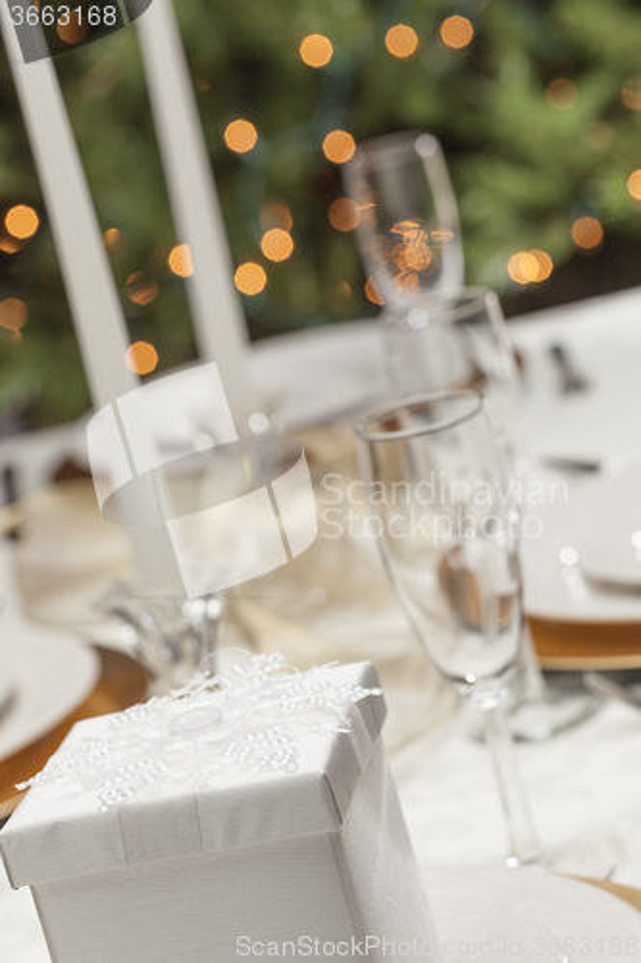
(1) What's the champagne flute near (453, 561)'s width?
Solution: 5.3cm
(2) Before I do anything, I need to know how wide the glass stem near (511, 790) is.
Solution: 0.9cm
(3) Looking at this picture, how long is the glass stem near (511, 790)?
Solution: 6.5cm
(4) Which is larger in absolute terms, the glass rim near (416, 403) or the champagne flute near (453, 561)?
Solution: the champagne flute
